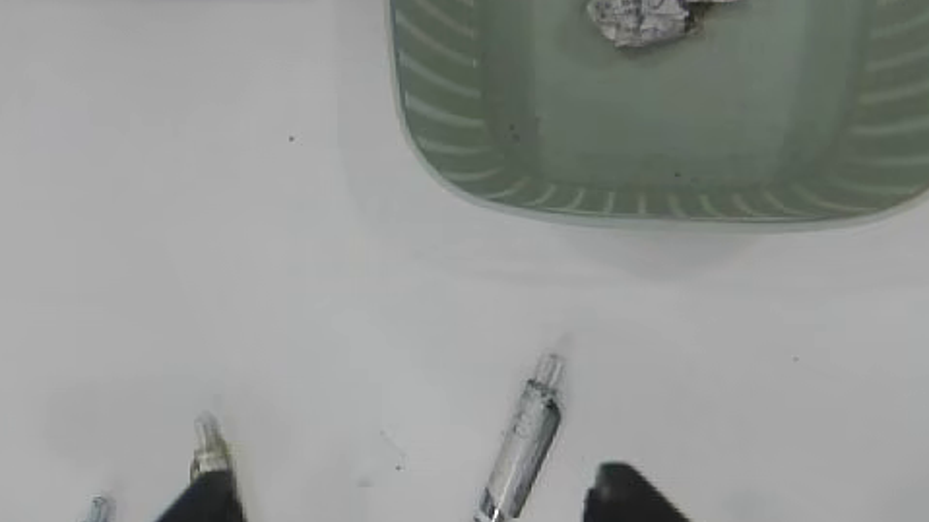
| forward reach from the fingertips to the grey pen located at (538, 418) | 18.5cm. |
| the grey pen located at (538, 418) side relative to gripper (left/right) | Right. |
